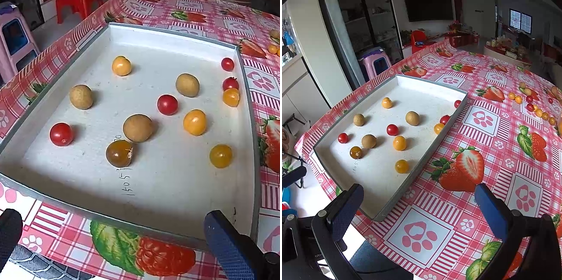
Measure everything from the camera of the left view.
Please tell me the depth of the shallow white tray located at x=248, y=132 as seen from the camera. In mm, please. roughly 196 mm
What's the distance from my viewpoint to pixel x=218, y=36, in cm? roughly 39.4 cm
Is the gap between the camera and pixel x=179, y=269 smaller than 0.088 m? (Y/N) N
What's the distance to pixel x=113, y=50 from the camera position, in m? roughly 0.323 m
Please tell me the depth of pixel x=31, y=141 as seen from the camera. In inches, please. roughly 7.9 in
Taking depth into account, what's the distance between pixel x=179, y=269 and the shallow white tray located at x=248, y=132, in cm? roughly 13.9 cm
